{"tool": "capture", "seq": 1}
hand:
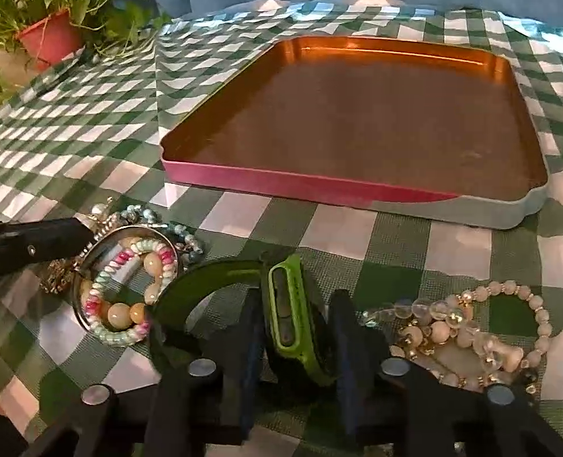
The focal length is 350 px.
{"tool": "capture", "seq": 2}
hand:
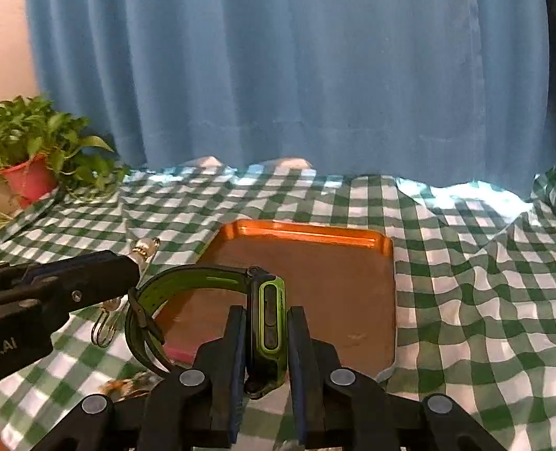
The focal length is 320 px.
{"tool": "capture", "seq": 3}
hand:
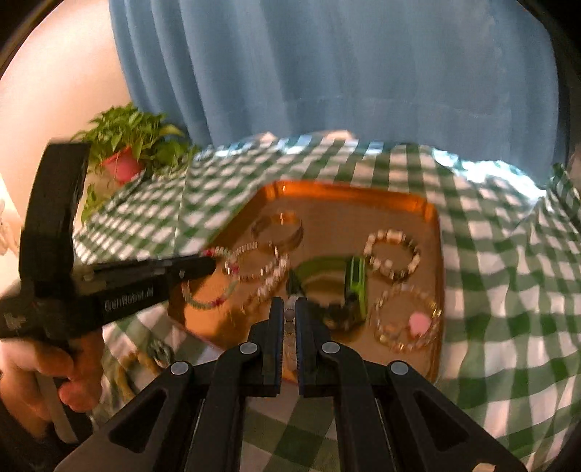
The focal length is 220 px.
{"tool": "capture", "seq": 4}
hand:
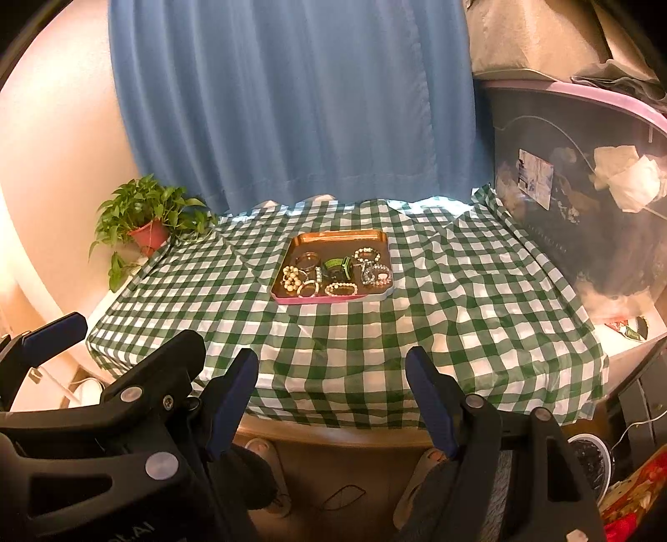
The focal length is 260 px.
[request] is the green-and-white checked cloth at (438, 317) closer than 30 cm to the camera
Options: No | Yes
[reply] No
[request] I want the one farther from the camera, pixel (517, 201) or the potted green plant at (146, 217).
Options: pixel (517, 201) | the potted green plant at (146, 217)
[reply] the potted green plant at (146, 217)
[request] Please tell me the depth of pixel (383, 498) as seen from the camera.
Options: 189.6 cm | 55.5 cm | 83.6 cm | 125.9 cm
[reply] 55.5 cm
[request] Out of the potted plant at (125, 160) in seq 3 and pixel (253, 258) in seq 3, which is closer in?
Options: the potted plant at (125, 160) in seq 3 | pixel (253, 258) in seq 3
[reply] pixel (253, 258) in seq 3
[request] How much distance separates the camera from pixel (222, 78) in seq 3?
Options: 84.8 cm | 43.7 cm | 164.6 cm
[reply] 43.7 cm
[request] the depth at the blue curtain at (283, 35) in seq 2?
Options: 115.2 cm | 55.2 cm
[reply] 55.2 cm
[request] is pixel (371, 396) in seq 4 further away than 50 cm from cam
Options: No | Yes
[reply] No
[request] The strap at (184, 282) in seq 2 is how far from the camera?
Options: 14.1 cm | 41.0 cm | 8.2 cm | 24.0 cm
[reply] 14.1 cm
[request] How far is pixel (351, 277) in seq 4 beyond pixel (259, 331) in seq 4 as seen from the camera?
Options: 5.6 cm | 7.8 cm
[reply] 7.8 cm
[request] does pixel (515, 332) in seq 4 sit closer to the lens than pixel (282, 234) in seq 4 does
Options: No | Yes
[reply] Yes
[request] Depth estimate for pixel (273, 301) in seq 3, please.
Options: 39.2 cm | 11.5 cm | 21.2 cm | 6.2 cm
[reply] 11.5 cm
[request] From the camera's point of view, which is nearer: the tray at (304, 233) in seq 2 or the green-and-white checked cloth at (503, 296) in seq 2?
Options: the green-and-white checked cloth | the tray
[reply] the green-and-white checked cloth
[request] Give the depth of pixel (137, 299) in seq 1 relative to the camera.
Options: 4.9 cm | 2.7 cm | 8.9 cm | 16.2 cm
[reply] 16.2 cm
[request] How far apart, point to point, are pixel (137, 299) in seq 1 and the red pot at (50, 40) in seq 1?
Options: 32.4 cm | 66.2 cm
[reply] 66.2 cm
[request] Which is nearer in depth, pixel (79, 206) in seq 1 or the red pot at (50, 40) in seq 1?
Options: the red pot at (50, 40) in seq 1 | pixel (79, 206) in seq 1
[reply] pixel (79, 206) in seq 1
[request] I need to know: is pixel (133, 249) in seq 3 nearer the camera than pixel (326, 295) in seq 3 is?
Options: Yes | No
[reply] No
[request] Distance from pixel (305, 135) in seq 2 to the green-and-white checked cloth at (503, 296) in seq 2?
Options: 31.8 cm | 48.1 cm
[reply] 48.1 cm
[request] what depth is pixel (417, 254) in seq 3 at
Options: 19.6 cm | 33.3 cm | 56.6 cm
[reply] 19.6 cm
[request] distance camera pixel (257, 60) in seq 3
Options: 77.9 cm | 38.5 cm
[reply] 38.5 cm
